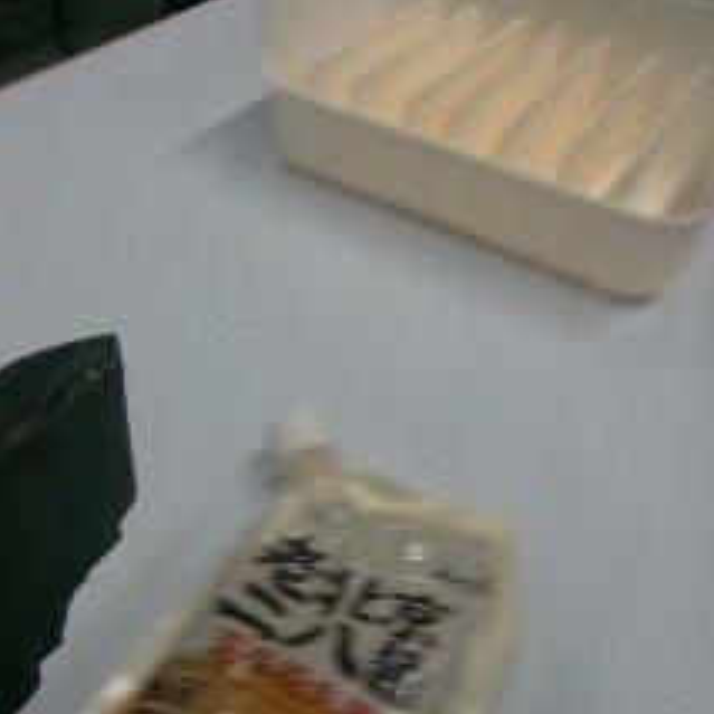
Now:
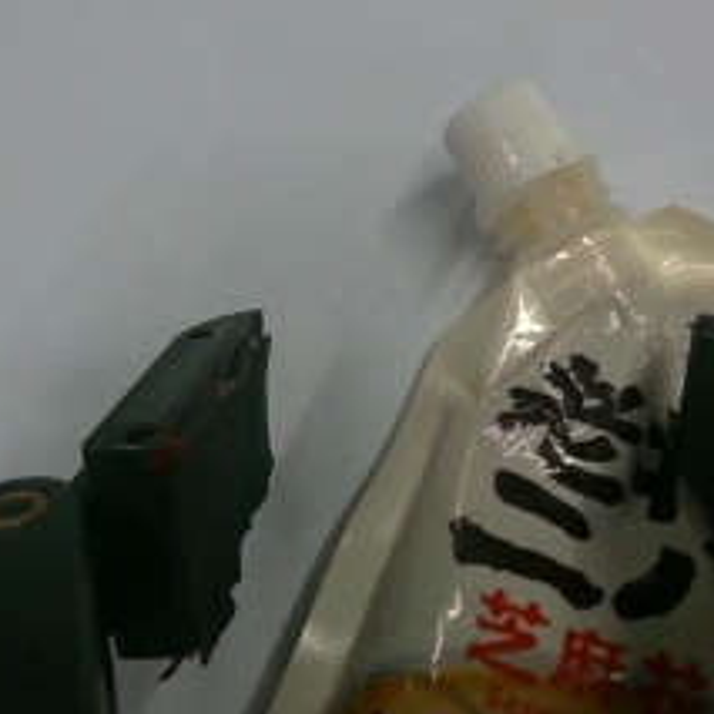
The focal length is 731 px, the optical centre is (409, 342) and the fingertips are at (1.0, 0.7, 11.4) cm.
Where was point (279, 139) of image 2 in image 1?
[194, 420]
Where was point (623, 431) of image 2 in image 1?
[316, 572]
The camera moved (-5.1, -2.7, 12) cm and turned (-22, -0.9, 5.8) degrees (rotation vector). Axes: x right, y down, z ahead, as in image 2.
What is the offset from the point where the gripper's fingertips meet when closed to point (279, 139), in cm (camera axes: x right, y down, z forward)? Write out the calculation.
Same point in image 1: (194, 420)
Lens distortion: small
With the camera's turn undone = (194, 420) rotated by (22, 0.9, -5.8) degrees = (195, 156)
Disparity in x = 195 - 279 = -84 px
Pixels from centre = 195 - 409 = -214 px
Depth = (focal length * move right - pixels from centre * move ahead) / disparity = (731 * (-5.1) - (-214) * 12) / (-84) = (-3728.1 - (-2568)) / (-84) = -1160.1 / (-84) = 13.8 cm
Right of the camera = (x - centre x) * depth / focal length = (279 - 409) * 13.8 / 731 = -2.5 cm
Down from the camera = (y - centre y) * depth / focal length = (139 - 342) * 13.8 / 731 = -3.8 cm
Offset = (right, down, depth) - fingertips = (-2.5, -3.8, 13.8) - (1.0, 0.7, 11.4) = (-3.5, -4.5, 2.4) cm
Between the fingers? no
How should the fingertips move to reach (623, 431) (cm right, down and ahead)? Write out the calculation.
Same point in image 1: (316, 572)
Lens distortion: small
With the camera's turn undone = (316, 572) rotated by (22, 0.9, -5.8) degrees = (340, 292)
Disparity in x = 340 - 623 = -283 px
Pixels from centre = 340 - 409 = -69 px
Depth = (focal length * move right - pixels from centre * move ahead) / disparity = (731 * (-5.1) - (-69) * 12) / (-283) = (-3728.1 - (-828)) / (-283) = -2900.1 / (-283) = 10.2 cm
Right of the camera = (x - centre x) * depth / focal length = (623 - 409) * 10.2 / 731 = 3.0 cm
Down from the camera = (y - centre y) * depth / focal length = (431 - 342) * 10.2 / 731 = 1.2 cm
Offset = (right, down, depth) - fingertips = (3.0, 1.2, 10.2) - (1.0, 0.7, 11.4) = (2.0, 0.5, -1.2) cm
Between the fingers? maybe
